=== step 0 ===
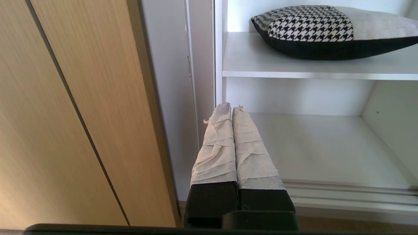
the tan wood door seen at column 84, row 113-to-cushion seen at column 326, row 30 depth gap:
14.5 cm
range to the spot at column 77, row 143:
47.7 cm
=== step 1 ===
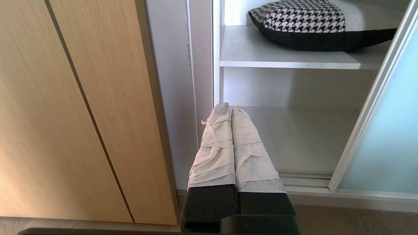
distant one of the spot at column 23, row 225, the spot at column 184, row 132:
the spot at column 23, row 225
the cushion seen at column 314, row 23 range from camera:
62.8 cm
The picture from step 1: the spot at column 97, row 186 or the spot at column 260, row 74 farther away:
the spot at column 260, row 74
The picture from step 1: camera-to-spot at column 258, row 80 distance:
114.1 cm
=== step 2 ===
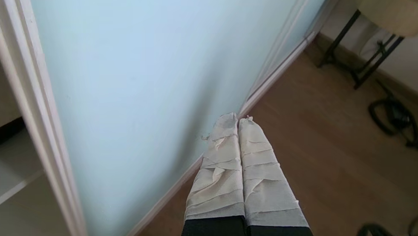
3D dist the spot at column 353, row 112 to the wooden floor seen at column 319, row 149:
54.1 cm
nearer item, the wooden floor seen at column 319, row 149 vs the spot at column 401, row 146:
the wooden floor seen at column 319, row 149
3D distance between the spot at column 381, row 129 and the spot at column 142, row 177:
183.9 cm
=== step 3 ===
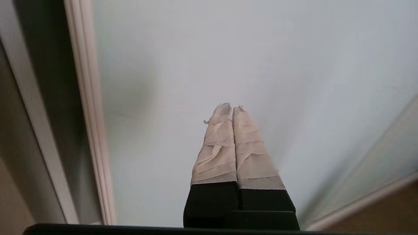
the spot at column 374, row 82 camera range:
46.2 cm
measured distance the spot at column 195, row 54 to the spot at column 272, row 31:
11.6 cm
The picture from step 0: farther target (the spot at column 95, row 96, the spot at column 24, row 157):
the spot at column 24, row 157
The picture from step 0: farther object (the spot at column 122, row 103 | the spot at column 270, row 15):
the spot at column 270, row 15
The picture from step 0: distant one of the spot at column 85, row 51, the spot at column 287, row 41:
the spot at column 287, row 41
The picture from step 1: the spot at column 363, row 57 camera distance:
65.6 cm
